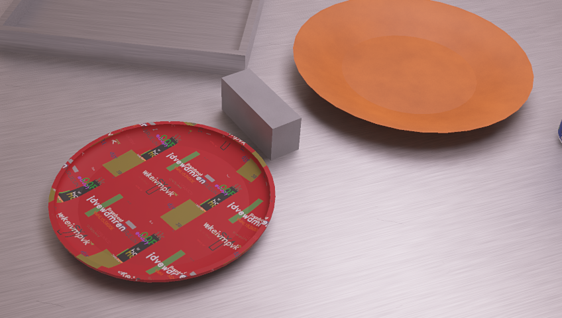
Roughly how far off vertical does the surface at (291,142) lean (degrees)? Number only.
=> 0
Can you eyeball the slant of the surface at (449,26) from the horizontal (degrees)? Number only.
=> 24
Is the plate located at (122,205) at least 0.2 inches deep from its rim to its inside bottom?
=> Yes
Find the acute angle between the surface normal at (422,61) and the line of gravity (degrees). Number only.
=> 0
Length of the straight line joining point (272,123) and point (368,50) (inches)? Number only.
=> 7.4
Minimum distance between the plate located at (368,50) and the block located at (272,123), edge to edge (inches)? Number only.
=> 1.6
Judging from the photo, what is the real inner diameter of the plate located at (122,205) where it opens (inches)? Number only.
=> 6.4
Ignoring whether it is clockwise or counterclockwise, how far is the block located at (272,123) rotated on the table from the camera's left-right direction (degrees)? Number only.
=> 56
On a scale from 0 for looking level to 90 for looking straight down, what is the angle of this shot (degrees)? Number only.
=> 42
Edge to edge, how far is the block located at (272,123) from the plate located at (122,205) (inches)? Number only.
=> 0.5
